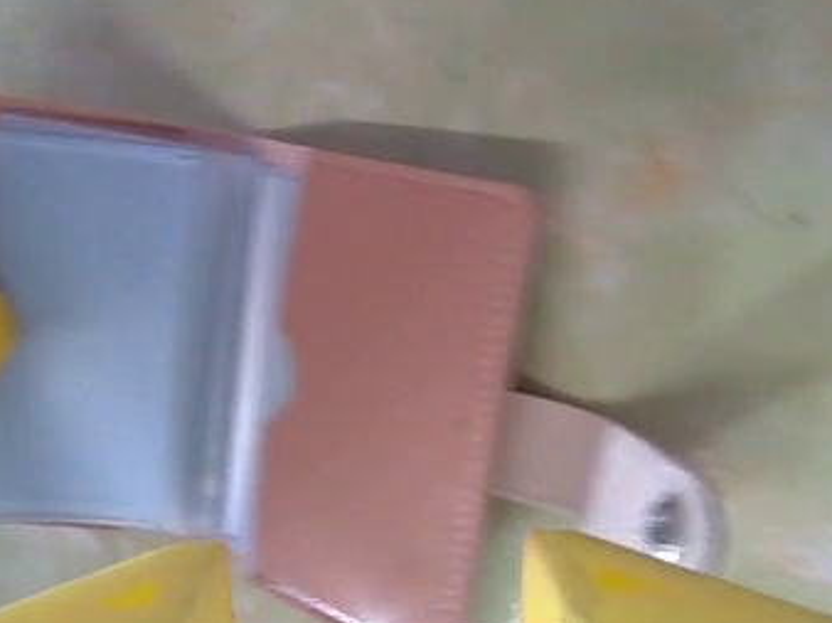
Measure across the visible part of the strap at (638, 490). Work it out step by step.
Physical span ≈ 4.6 cm
Opposite edges: (500, 437), (727, 524)
Apparent span = sqrt((727 - 500)^2 + (524 - 437)^2) = 243 px
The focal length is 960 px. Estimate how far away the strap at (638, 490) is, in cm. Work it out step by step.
Depth = focal length * physical span / apparent span = 960 * 4.6 / 243 = 18.2 cm
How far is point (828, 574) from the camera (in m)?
0.166
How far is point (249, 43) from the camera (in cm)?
24.2
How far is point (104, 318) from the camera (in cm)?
23.2
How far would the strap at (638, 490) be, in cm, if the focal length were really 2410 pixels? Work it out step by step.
Depth = focal length * physical span / apparent span = 2410 * 4.6 / 243 = 45.6 cm
